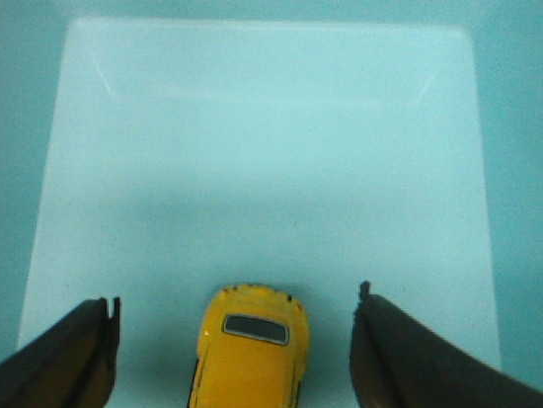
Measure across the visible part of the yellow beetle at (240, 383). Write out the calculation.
Real size ≈ 3.9 cm
Endpoints: (195, 375), (297, 395)
Apparent size = √((297 - 195)² + (395 - 375)²) = 104 px
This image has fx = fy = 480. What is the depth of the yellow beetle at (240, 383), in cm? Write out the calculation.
Depth = focal length · real size / apparent size = 480 · 3.9 / 104 = 18.0 cm
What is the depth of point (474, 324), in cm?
22.2
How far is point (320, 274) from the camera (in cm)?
23.1
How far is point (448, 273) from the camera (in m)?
0.229
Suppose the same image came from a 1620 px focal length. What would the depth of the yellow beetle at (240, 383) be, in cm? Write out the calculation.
Depth = focal length · real size / apparent size = 1620 · 3.9 / 104 = 60.8 cm
